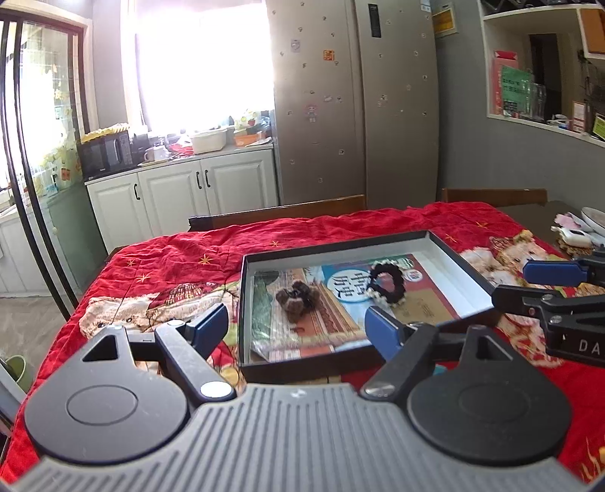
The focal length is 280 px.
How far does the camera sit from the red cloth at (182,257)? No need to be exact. around 50 cm
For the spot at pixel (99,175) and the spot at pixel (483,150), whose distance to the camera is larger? the spot at pixel (99,175)
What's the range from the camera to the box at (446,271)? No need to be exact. around 40 cm
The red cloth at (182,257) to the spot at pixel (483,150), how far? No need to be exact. around 140 cm
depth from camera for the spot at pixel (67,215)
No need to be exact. around 152 cm
